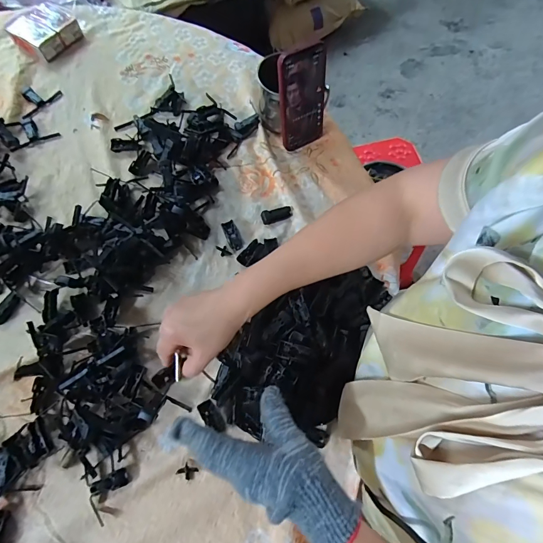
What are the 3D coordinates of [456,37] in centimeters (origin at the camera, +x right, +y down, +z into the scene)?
(100.6, -126.8, 194.1)

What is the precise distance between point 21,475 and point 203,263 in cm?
35.4

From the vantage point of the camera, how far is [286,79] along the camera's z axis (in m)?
0.524

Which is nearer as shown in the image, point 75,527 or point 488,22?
point 75,527

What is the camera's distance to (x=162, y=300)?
1.740ft

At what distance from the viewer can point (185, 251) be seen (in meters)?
0.559

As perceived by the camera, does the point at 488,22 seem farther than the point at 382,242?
Yes

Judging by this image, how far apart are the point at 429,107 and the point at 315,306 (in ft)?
5.560

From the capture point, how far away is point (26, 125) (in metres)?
0.636

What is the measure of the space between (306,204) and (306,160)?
0.093 meters

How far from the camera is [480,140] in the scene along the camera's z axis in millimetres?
1662

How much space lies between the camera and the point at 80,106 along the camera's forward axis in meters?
0.663

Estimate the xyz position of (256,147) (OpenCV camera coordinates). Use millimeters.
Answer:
(-26, -219, 632)

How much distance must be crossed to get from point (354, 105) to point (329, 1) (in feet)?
1.835

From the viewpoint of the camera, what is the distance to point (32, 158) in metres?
0.622

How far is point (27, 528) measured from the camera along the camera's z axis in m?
0.434

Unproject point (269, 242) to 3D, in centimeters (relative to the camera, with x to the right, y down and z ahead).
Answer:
(-0.2, -4.4, 55.4)

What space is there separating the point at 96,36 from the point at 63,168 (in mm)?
330

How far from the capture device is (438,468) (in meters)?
0.212

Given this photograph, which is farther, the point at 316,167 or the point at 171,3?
the point at 171,3

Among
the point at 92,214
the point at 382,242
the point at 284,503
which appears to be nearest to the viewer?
the point at 284,503

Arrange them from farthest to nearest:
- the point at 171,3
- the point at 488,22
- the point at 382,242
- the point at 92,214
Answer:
the point at 488,22, the point at 171,3, the point at 92,214, the point at 382,242

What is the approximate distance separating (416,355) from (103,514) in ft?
1.392
